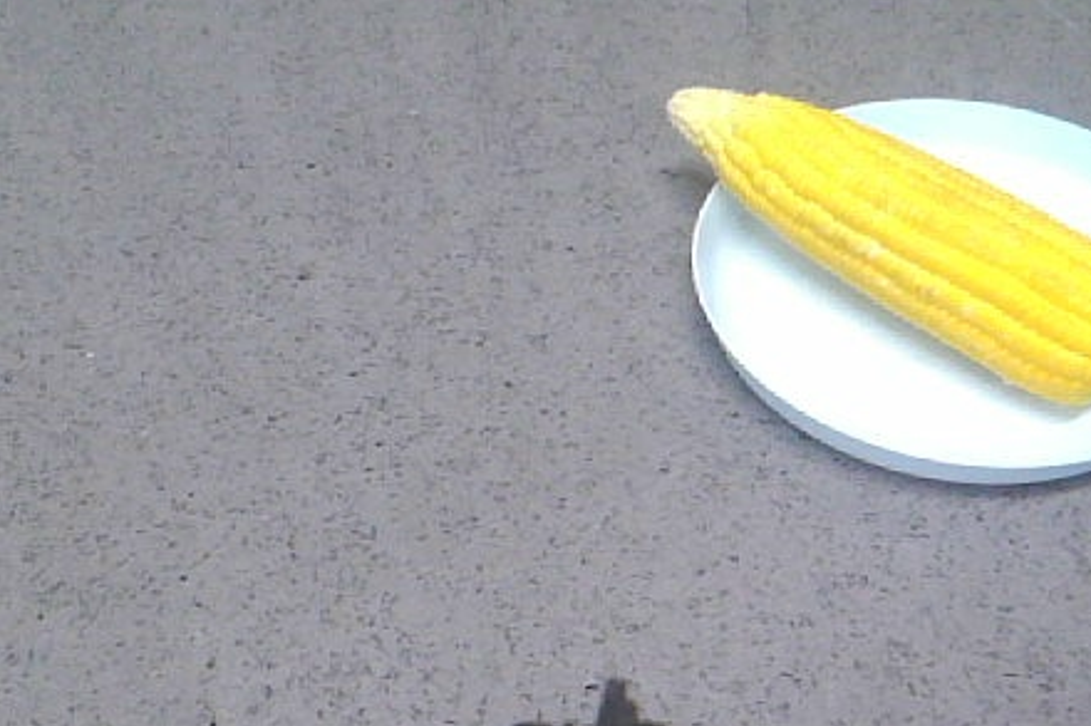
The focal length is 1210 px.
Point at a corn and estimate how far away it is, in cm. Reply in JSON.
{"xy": [953, 253], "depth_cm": 38.0}
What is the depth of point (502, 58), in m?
0.525
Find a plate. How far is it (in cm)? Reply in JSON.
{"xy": [844, 367], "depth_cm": 40.7}
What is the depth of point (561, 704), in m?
0.337
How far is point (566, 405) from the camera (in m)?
0.404
